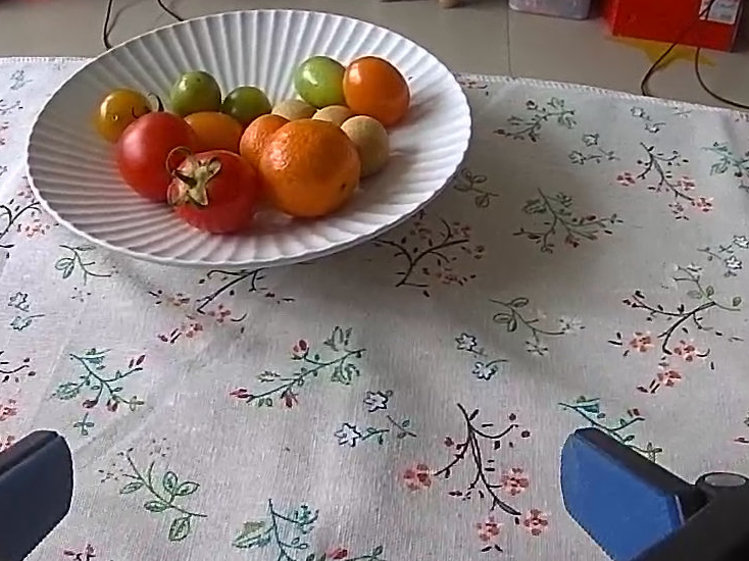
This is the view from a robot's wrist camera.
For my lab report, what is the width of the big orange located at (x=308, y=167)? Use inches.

about 1.5 in

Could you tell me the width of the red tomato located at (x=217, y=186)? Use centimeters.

about 3.4 cm

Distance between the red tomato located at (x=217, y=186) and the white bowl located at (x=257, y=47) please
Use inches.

about 5.7 in

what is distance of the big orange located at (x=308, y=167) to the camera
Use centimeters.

about 29.0 cm

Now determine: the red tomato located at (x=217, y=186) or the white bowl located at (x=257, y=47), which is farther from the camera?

the white bowl

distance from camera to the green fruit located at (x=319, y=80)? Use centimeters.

about 35.8 cm

